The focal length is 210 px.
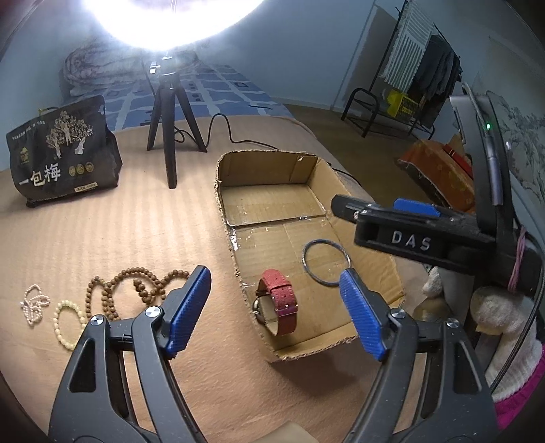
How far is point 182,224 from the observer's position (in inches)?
10.30

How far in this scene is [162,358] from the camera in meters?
0.05

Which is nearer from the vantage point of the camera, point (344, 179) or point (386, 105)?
point (344, 179)

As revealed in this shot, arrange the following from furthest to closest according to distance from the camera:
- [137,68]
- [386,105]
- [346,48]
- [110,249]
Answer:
1. [386,105]
2. [346,48]
3. [137,68]
4. [110,249]

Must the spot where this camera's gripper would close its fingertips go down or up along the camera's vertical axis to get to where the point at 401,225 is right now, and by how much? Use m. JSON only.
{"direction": "up", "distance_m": 0.030}

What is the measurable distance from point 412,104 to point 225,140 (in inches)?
85.56

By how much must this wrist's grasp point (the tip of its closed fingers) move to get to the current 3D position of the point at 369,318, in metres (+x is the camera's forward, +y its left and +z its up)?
(-0.057, -0.041, -0.008)

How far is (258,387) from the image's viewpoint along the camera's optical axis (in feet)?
0.51

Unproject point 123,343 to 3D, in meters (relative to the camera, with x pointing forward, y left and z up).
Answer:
(0.056, 0.060, -0.052)

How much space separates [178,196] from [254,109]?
45.4cm

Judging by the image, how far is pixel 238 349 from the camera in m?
0.18

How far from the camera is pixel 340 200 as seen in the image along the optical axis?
0.16 meters

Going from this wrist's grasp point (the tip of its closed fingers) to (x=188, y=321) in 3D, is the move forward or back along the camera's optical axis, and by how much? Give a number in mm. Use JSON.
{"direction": "back", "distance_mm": 51}

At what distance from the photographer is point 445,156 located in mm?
1166

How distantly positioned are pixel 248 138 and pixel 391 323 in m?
0.45

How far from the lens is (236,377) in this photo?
0.516 ft

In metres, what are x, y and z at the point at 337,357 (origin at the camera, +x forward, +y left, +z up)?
(0.190, -0.073, -0.161)

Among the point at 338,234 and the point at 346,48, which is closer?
the point at 338,234

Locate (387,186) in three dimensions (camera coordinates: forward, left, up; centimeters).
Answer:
(114.7, -69.8, 17.9)

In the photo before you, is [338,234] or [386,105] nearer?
[338,234]

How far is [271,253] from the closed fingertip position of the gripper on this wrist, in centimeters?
12.9

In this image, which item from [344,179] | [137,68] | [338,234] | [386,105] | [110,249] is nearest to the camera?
[110,249]

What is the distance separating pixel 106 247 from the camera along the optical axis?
205 millimetres

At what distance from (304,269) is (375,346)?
19.1 centimetres

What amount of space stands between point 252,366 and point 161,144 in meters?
0.42

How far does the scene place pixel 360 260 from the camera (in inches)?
10.39

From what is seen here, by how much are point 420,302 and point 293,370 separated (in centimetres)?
23.7
